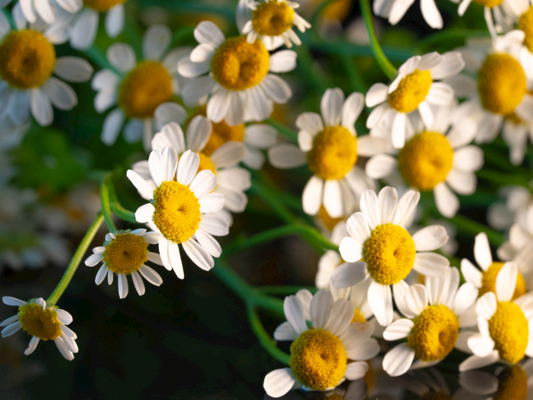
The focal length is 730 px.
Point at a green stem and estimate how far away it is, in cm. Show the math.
Pixel: (75, 261)
Endpoints: (50, 305), (101, 215)
Size in pixels = sqrt((101 - 50)^2 + (305 - 215)^2) = 103 px
Physical size ≈ 1.5 cm
Depth = focal length * physical size / size in pixels = 730 * 1.5 / 103 = 10.6 cm
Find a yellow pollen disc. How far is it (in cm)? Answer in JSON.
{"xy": [176, 211], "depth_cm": 10.5}
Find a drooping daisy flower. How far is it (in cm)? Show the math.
Pixel: (387, 248)
Endpoints: (374, 315), (408, 190)
Size in pixels = sqrt((408 - 374)^2 + (315 - 190)^2) = 130 px
Physical size ≈ 2.0 cm
Depth = focal length * physical size / size in pixels = 730 * 2.0 / 130 = 11.2 cm
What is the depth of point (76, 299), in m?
0.151
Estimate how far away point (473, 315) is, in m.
0.119
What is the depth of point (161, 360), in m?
0.133
